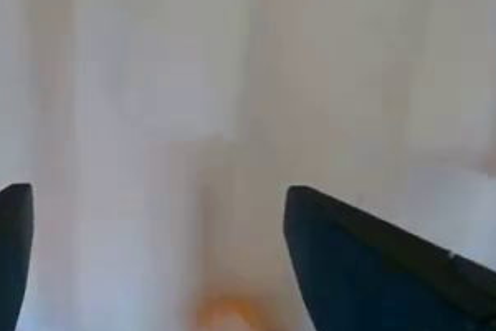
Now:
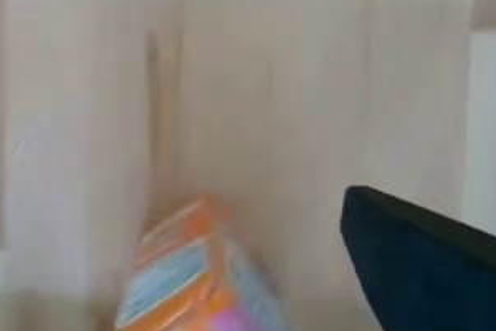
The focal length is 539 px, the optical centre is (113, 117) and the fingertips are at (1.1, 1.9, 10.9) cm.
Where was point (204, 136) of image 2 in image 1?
[239, 250]
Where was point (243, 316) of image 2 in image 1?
out of view
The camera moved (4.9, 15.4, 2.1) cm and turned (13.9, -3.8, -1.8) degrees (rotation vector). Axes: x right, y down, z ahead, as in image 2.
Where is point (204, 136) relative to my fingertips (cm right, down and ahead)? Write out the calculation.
Same point in image 1: (239, 250)
Lens distortion: small
Corrected for the turn = (239, 250) rotated by (-13.9, 3.8, 1.8) degrees = (285, 410)
Shift in y = 410 - 136 = 274 px
Pixels from centre = 410 - 117 = 293 px
Depth = (focal length · move down - pixels from centre · move ahead) / shift = (539 · 15.4 - 293 · 2.1) / 274 = (8300.6 - 615.3) / 274 = 7685.3 / 274 = 28.0 cm
Right of the camera = (x - centre x) · depth / focal length = (204 - 113) · 28.0 / 539 = 4.7 cm
Down from the camera = (y - centre y) · depth / focal length = (136 - 117) · 28.0 / 539 = 1.0 cm
Offset = (right, down, depth) - fingertips = (4.7, 1.0, 28.0) - (1.1, 1.9, 10.9) = (3.6, -0.9, 17.1) cm
Between the fingers? no
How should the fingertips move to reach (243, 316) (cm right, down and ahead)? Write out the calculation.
Same point in image 1: out of view, so can't triangulate
Depth ≈ 16.5 cm
Right of the camera = (x - centre x) · depth / focal length = (243 - 113) · 16.5 / 539 = 4.0 cm
Down from the camera = (y - centre y) · depth / focal length = (316 - 117) · 16.5 / 539 = 6.1 cm
Offset = (right, down, depth) - fingertips = (4.0, 6.1, 16.5) - (1.1, 1.9, 10.9) = (2.9, 4.2, 5.6) cm
Between the fingers? no
